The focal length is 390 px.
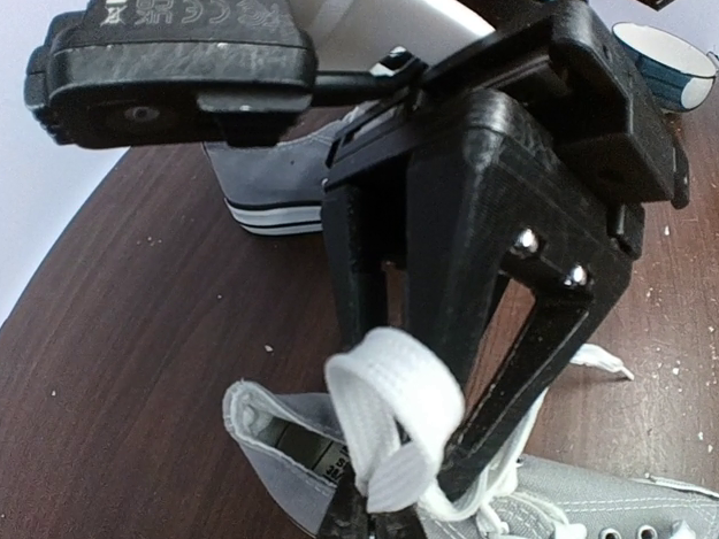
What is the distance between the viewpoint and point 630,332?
0.178 m

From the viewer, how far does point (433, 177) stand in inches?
2.73

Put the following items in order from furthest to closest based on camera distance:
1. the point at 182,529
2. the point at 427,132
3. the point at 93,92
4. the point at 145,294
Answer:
1. the point at 145,294
2. the point at 182,529
3. the point at 427,132
4. the point at 93,92

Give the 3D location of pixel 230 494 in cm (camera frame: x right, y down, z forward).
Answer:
(-6.6, 11.3, 16.6)

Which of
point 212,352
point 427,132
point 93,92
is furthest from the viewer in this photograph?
point 212,352

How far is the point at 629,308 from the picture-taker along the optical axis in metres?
0.186

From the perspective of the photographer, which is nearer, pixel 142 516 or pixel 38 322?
pixel 142 516

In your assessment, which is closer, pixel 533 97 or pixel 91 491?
pixel 533 97

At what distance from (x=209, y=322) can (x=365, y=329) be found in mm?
156

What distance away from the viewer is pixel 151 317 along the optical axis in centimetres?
23.7

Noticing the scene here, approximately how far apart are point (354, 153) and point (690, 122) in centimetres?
39.1

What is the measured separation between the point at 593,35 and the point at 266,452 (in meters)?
0.135

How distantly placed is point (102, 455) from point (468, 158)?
25.2 cm

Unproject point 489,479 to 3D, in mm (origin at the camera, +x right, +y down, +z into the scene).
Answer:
(36, 59, 94)

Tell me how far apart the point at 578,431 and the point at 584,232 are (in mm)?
133

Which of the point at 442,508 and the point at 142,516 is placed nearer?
the point at 442,508

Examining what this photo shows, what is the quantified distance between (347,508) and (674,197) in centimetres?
10.2

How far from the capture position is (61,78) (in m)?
0.045

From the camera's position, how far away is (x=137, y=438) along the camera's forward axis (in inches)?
7.43

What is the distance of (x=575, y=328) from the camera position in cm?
8.3

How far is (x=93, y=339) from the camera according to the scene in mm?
235

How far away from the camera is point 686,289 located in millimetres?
184

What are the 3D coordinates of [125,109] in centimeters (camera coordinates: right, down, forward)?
(-4.3, -2.9, 5.8)
